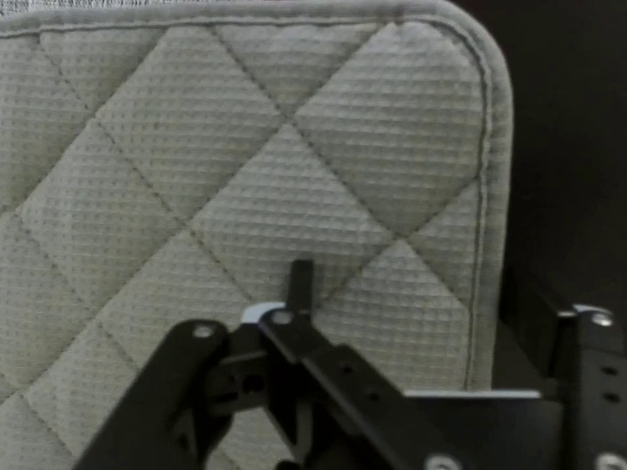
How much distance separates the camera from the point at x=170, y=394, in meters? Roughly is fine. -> 0.09 meters
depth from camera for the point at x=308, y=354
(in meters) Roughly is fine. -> 0.10 meters
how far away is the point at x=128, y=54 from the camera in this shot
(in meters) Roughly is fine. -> 0.17 meters
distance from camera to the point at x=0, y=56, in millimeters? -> 184 millimeters
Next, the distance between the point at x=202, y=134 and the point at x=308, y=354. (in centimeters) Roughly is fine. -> 10 centimeters
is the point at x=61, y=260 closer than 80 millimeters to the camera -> No
